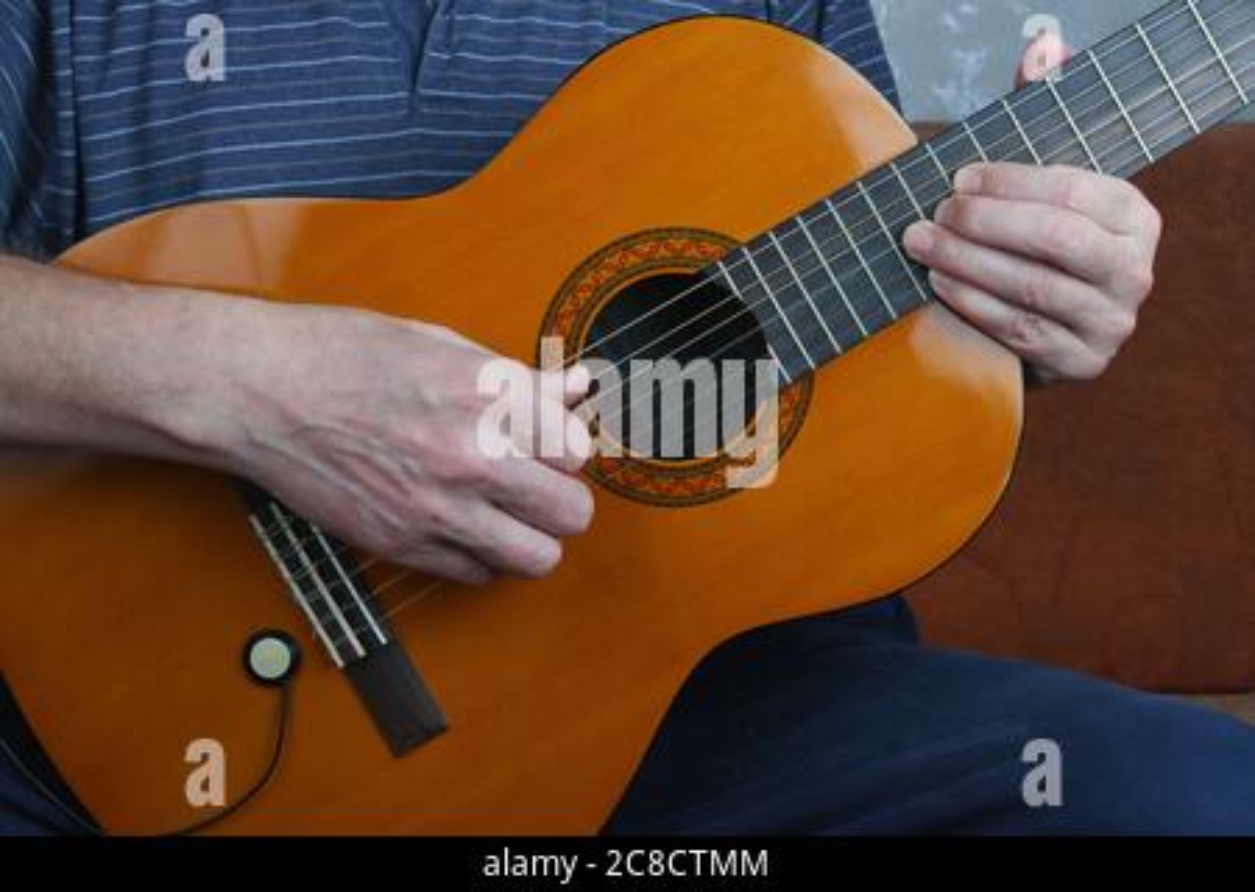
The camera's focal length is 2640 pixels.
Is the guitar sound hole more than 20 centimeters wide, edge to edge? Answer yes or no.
no

